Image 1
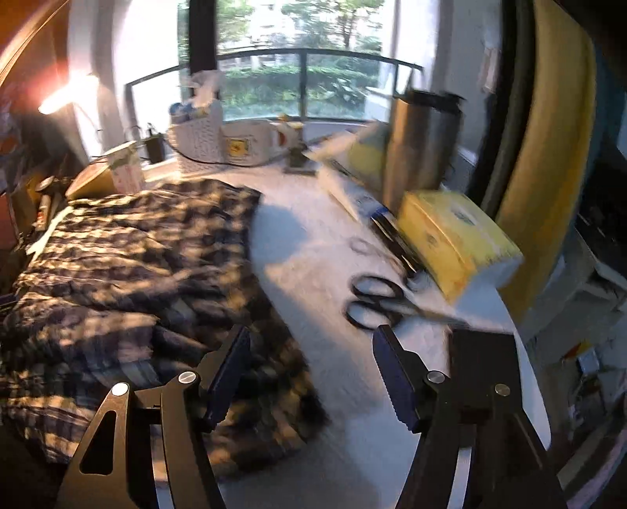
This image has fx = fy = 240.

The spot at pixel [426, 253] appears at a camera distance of 20 centimeters.
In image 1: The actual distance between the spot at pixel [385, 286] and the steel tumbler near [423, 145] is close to 15 centimeters.
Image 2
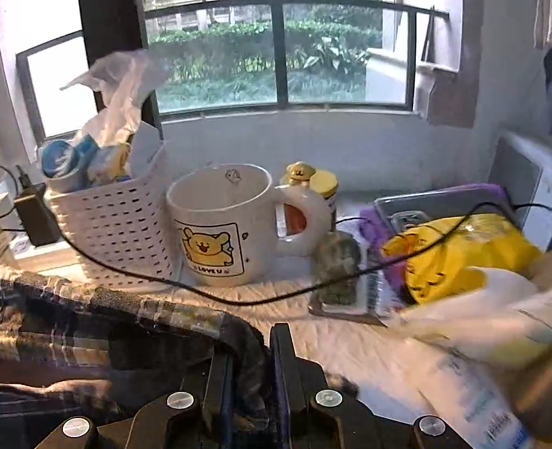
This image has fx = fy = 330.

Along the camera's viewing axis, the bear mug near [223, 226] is 27 centimeters out.
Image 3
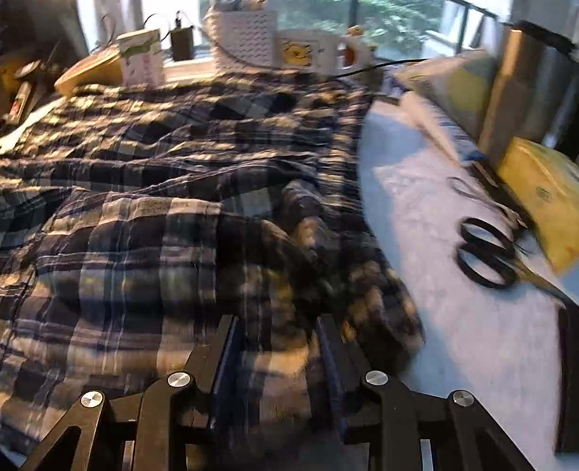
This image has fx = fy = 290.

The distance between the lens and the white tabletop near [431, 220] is 19 centimeters.
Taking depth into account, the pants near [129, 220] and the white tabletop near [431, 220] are 19 centimeters apart.
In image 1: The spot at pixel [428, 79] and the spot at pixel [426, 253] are 206 centimeters apart.
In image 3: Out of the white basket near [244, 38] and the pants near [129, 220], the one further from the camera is the white basket.
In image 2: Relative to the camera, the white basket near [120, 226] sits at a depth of 26 centimeters.
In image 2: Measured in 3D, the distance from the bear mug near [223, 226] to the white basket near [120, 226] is 9 centimeters.
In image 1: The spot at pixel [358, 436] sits 12 centimeters from the camera.
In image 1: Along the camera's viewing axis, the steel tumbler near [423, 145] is 20 centimeters out.
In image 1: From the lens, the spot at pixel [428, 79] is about 132 centimeters away.
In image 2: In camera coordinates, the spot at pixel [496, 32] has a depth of 130 centimeters.
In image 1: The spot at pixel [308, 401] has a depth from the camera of 14 centimeters.
